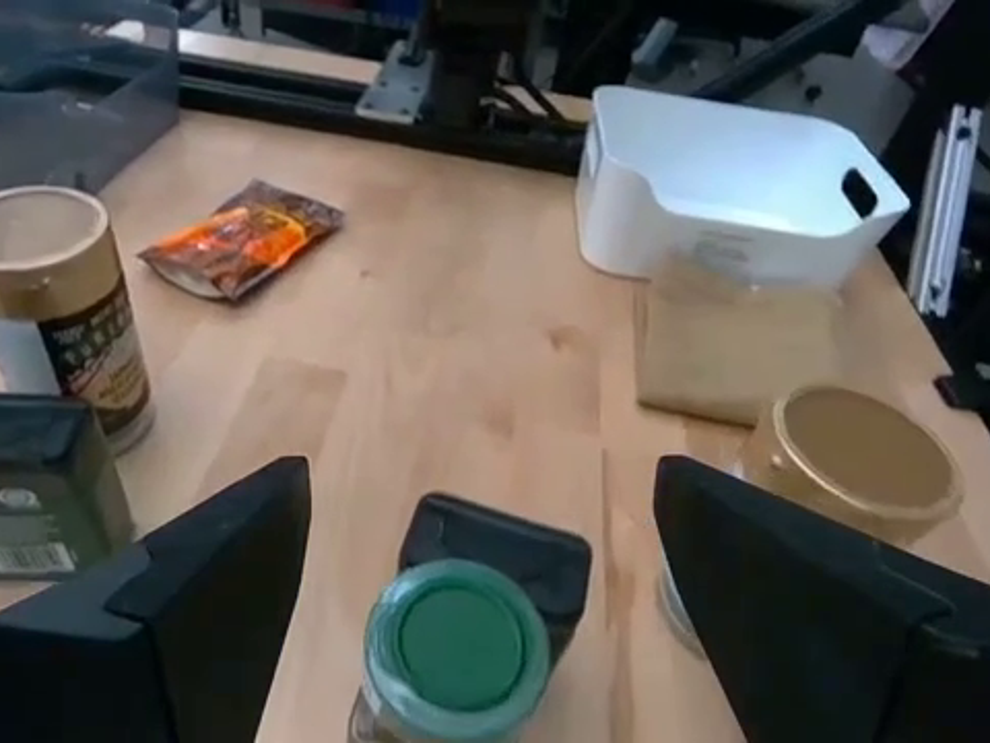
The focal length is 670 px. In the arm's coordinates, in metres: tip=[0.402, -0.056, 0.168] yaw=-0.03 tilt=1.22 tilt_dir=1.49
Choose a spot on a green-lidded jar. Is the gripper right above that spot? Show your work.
Green-lidded jar: pixel (458, 663)
Going straight down, the gripper lands at: (424, 679)
Error right in the picture ≈ 0.008 m
Error up in the picture ≈ 0.004 m
Picture right, in the arm's axes = (cos(yaw), sin(yaw)) = (cos(-0.03), sin(-0.03)) = (1.000, -0.030)
Picture up, in the arm's axes = (-sin(yaw), cos(yaw)) = (0.030, 1.000)
Move = error right × picture right + error up × picture up = 0.008 × (1.000, -0.030) + 0.004 × (0.030, 1.000) = (0.008, 0.004) m
Goal = tip + move = (0.402, -0.056) + (0.008, 0.004) = (0.410, -0.052) m
Distance to move = √(0.008² + 0.004²) = 0.009 m
Lined up (within 0.02 m)? 0.009 < 0.02, so yes
